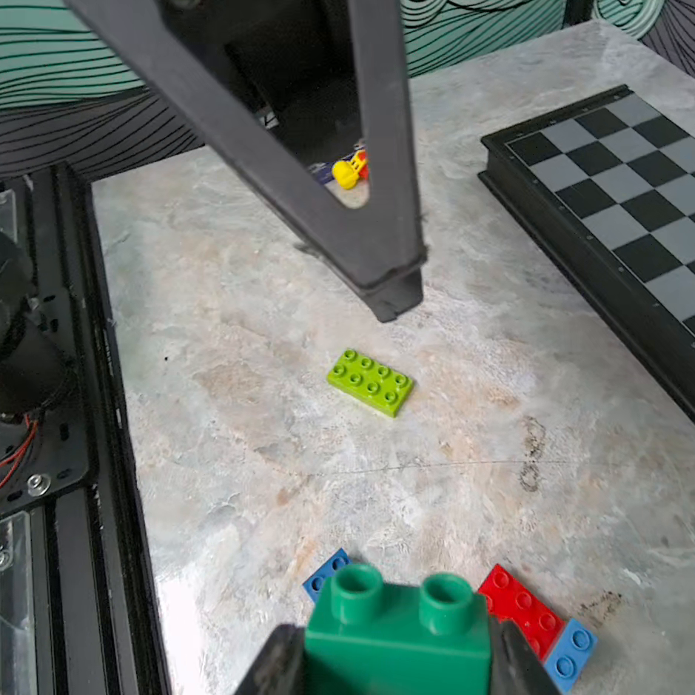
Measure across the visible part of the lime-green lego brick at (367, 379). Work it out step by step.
True size ≈ 6.2 cm
Edge pixels: (336, 362), (405, 400)
Size in the image = √((405 - 336)² + (400 - 362)²) = 79 px
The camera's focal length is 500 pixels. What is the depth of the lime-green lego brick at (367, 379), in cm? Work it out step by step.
Distance = focal length · true size / size in the image = 500 · 6.2 / 79 = 39.2 cm
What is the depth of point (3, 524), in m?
0.359
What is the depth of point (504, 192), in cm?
49.5
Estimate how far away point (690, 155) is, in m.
0.464
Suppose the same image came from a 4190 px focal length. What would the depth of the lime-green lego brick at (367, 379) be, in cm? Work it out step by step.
Distance = focal length · true size / size in the image = 4190 · 6.2 / 79 = 328.8 cm
